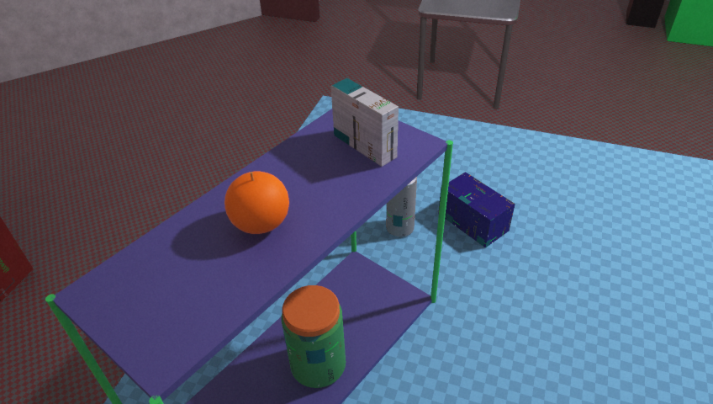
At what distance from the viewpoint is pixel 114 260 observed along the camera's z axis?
1.946ft

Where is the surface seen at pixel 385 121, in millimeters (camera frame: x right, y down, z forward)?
(33, -92, 653)

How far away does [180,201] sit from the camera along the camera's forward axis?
2336 millimetres

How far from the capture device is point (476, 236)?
1038 mm

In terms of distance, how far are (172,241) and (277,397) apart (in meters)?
0.328

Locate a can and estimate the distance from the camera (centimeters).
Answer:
(402, 211), 101.0 centimeters

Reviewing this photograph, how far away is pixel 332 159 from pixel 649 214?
0.706 metres

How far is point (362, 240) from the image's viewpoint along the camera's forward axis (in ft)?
3.467

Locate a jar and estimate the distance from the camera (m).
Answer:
(314, 336), 0.740 m

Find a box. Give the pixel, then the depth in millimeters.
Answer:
(477,209), 1006 millimeters

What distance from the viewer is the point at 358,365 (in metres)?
0.854

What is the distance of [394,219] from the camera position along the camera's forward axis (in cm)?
102.7

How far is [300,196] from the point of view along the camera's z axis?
2.161 feet

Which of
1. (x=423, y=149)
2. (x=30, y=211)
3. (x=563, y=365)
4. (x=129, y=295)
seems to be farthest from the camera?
(x=30, y=211)

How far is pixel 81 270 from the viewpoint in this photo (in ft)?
6.803

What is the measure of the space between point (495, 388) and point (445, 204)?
11.16 inches

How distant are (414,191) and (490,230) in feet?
0.505

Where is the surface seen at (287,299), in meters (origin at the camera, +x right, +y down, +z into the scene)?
(-0.094, 0.132, 0.770)

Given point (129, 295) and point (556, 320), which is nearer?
point (129, 295)
